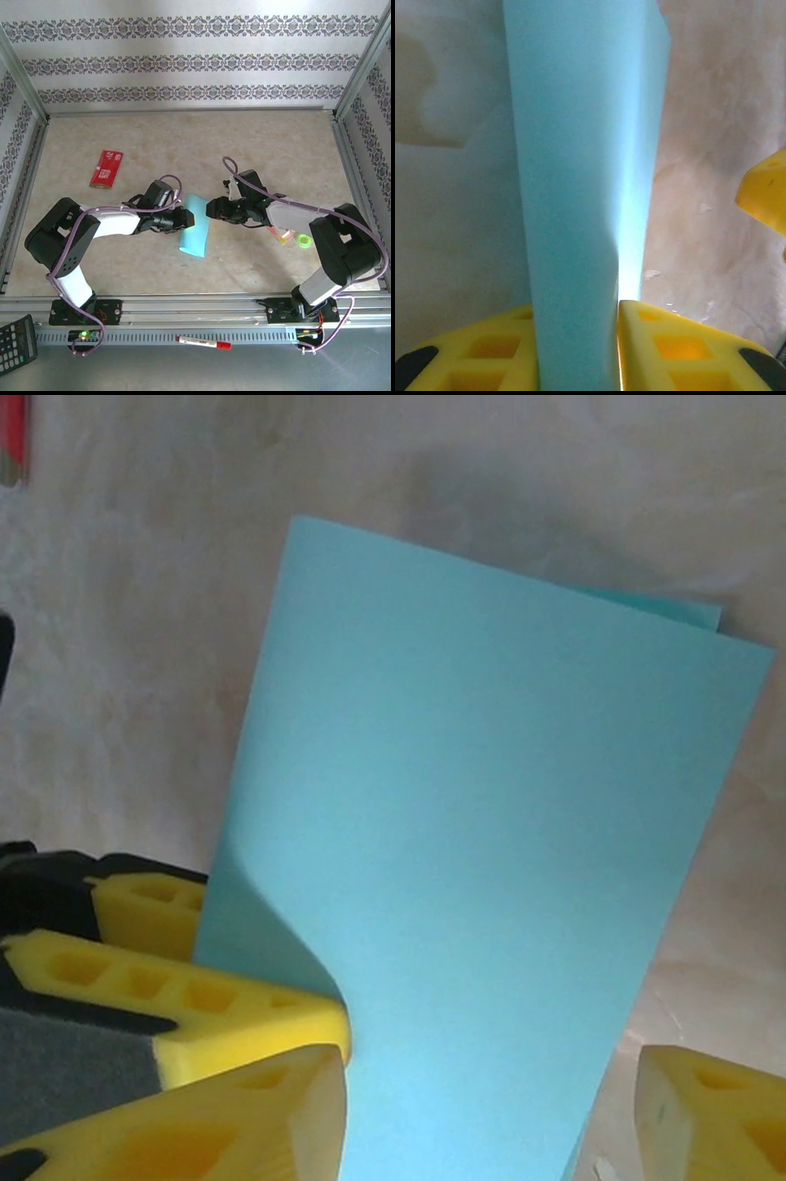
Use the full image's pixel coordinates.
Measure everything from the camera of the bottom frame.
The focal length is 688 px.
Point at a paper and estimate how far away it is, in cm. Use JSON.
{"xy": [488, 831], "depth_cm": 12.5}
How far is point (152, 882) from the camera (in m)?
0.17
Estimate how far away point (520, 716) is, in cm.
12.0
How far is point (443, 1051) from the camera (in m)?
0.14
